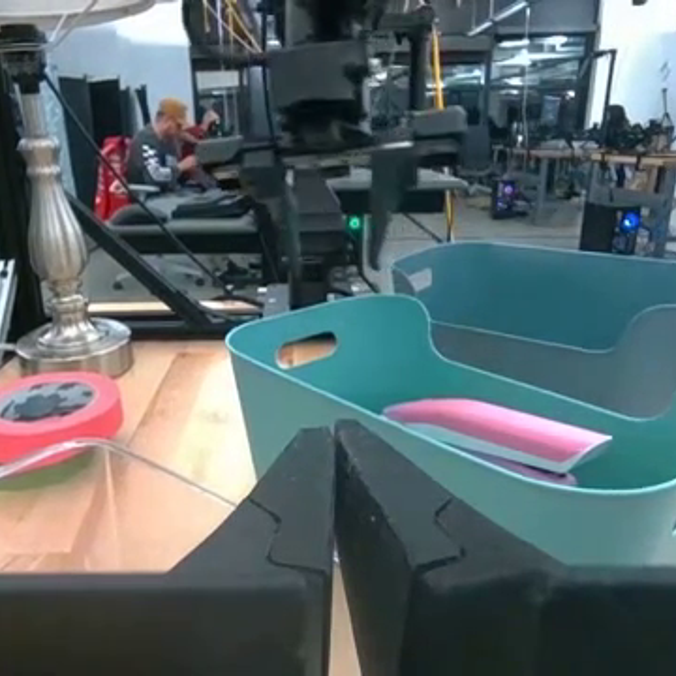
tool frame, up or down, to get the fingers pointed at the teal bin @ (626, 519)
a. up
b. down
b.
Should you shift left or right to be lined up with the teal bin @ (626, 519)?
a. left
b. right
b.
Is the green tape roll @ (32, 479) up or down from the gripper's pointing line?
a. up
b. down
b.
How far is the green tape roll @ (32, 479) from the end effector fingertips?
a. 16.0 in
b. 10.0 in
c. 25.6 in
a.
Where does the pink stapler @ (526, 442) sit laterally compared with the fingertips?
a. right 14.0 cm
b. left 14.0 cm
a.
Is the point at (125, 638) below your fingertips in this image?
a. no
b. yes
b.
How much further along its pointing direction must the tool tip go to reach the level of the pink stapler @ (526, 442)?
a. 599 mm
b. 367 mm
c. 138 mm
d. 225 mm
d.
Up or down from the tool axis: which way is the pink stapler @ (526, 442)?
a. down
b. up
a.
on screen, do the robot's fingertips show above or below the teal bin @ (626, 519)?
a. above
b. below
a.
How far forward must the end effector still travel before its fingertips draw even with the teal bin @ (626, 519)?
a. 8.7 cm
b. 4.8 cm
a.
